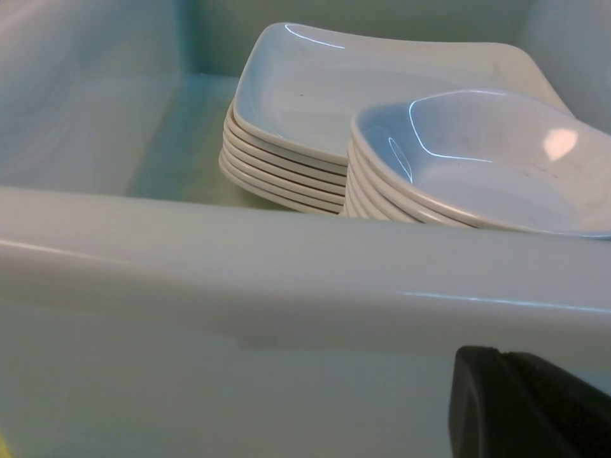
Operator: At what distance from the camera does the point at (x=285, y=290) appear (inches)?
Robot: about 4.8 inches
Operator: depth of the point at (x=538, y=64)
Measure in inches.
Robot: about 20.2 inches
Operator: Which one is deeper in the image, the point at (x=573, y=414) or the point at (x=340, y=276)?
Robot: the point at (x=340, y=276)
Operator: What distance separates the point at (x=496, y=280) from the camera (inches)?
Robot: about 4.9 inches
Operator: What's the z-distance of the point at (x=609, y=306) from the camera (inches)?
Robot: about 4.8 inches
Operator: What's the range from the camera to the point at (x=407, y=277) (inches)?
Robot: about 4.9 inches
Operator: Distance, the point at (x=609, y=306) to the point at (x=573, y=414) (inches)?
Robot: about 1.6 inches
